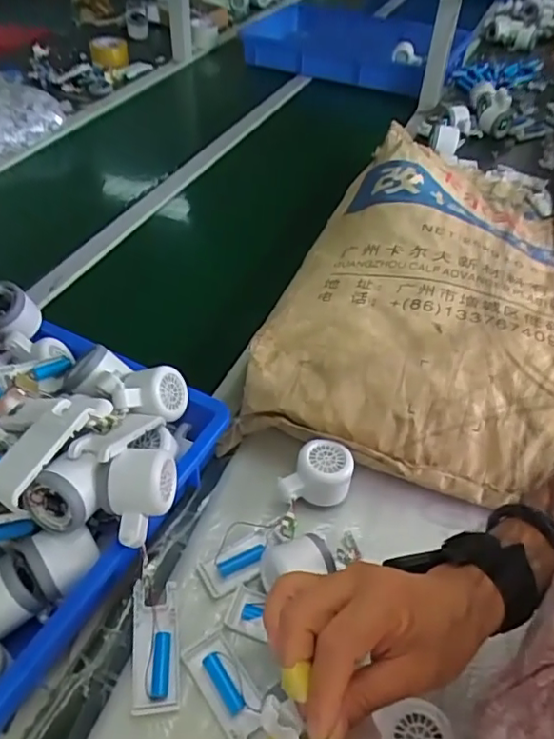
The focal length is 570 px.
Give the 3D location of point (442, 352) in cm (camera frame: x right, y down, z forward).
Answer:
(17.4, -1.8, 59.6)

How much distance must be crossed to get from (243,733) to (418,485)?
0.928 feet

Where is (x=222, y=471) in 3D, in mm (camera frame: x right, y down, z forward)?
(-61, 115, 635)

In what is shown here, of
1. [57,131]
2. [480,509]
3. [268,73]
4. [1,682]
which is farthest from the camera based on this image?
[268,73]

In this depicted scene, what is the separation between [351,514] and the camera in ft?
1.935

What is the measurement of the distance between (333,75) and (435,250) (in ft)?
3.353

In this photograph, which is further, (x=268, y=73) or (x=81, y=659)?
(x=268, y=73)

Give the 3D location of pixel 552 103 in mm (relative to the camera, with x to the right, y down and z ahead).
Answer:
(721, -696, 1480)

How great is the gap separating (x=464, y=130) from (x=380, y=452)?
1.023 m

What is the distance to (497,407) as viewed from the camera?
1.878 feet

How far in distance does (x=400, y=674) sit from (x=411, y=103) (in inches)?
67.40

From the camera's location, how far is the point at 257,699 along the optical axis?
47.1 centimetres

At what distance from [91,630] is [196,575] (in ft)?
0.337

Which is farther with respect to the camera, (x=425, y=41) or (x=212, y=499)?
(x=425, y=41)

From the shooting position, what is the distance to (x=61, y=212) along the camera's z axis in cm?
138.4

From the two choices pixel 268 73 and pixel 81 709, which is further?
pixel 268 73

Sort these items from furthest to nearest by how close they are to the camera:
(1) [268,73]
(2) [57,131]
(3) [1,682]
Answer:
(1) [268,73], (2) [57,131], (3) [1,682]

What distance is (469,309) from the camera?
63.8cm

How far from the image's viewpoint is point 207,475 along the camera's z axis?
2.049 feet

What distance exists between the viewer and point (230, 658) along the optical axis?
492mm

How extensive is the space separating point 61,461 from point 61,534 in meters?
0.063

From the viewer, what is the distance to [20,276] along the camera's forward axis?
140.2 cm

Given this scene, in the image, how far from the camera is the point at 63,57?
5.023 feet
